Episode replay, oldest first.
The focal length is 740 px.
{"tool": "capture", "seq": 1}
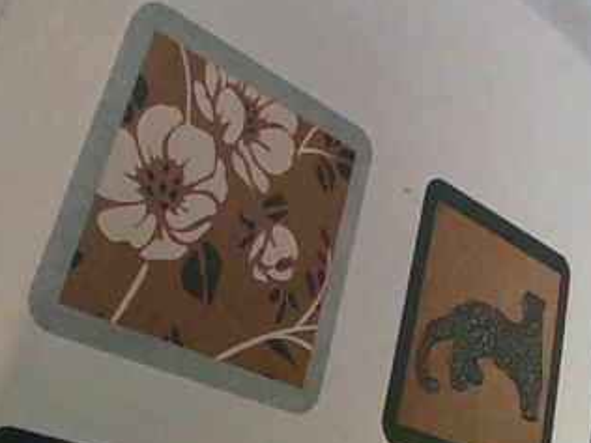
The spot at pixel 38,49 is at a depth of 115 millimetres.
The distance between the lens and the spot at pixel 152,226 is 82 millimetres.
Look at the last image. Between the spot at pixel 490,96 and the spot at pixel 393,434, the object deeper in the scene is the spot at pixel 490,96.
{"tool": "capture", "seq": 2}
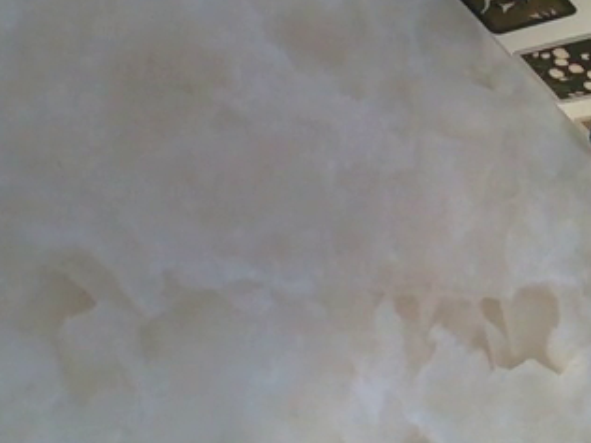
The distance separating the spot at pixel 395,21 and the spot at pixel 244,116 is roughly 60 millimetres.
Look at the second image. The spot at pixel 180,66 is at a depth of 162 millimetres.
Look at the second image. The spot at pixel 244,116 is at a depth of 172 millimetres.
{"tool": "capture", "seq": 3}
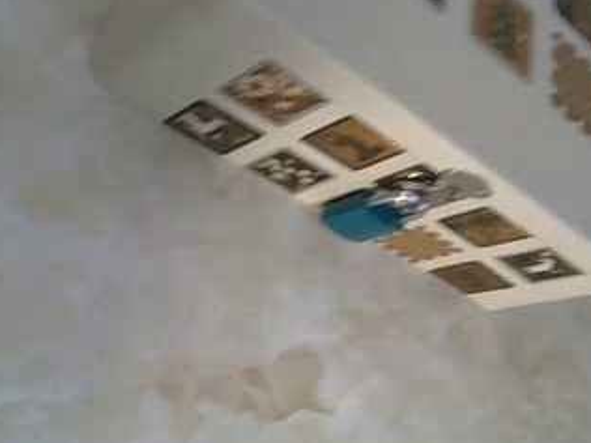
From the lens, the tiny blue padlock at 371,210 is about 289 millimetres away.
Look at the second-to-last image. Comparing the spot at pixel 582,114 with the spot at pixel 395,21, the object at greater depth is the spot at pixel 582,114.
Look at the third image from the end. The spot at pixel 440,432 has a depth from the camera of 108 millimetres.
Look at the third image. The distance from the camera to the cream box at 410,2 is 247 millimetres.
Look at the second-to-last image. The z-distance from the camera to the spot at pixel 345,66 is 192 millimetres.
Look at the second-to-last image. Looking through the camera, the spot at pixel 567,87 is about 240 millimetres away.
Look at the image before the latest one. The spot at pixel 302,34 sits 184 millimetres from the camera.
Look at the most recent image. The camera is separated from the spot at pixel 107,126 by 257 millimetres.
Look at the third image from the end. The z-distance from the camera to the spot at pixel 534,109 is 132 millimetres.
